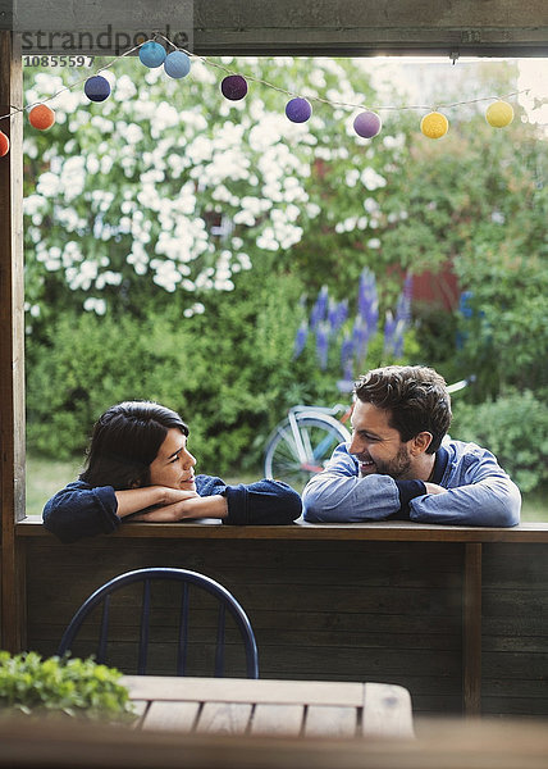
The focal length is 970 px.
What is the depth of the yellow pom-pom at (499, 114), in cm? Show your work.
Opposite edges: (485, 114), (514, 114)
Real span ≈ 7.9 cm
Apparent span = 514 − 485 = 29 px
Depth = focal length × real span ÷ apparent span = 970 × 7.9 ÷ 29 = 264.2 cm
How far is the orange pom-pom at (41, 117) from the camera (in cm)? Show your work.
Opposite edges: (41, 103), (41, 131)
Real span ≈ 7.7 cm
Apparent span = 131 − 103 = 28 px
Depth = focal length × real span ÷ apparent span = 970 × 7.7 ÷ 28 = 266.8 cm
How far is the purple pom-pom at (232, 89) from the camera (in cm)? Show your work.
Opposite edges: (220, 88), (247, 88)
Real span ≈ 7.7 cm
Apparent span = 247 − 220 = 27 px
Depth = focal length × real span ÷ apparent span = 970 × 7.7 ÷ 27 = 276.6 cm
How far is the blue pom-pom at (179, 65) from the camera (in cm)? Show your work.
Opposite edges: (177, 50), (177, 79)
Real span ≈ 7.9 cm
Apparent span = 79 − 50 = 29 px
Depth = focal length × real span ÷ apparent span = 970 × 7.9 ÷ 29 = 264.2 cm
